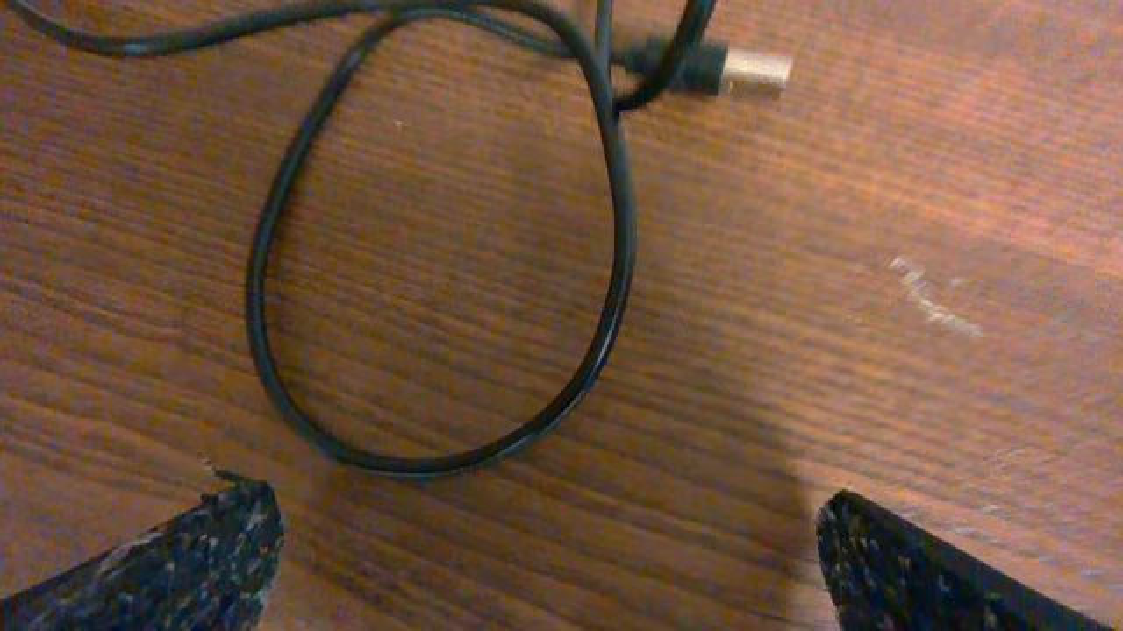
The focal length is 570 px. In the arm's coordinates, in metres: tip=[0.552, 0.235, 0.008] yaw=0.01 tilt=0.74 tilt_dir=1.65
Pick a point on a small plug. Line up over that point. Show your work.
Small plug: pixel (723, 70)
Going straight down, the gripper lands at: (560, 514)
Error right in the image: about 0.035 m
Error up in the image: about 0.092 m
Image right, in the arm's axes = (cos(yaw), sin(yaw)) = (cos(0.01), sin(0.01)) = (1.000, 0.010)
Image up, in the arm's axes = (-sin(yaw), cos(yaw)) = (-0.010, 1.000)
Move = error right * image right + error up * image up = 0.035 * (1.000, 0.010) + 0.092 * (-0.010, 1.000) = (0.034, 0.092) m
Target = tip + move = (0.552, 0.235) + (0.034, 0.092) = (0.586, 0.327) m
Distance to move = sqrt(0.034^2 + 0.092^2) = 0.098 m
Lined up before moving (within 0.02 m)? 0.098 >= 0.02, so no
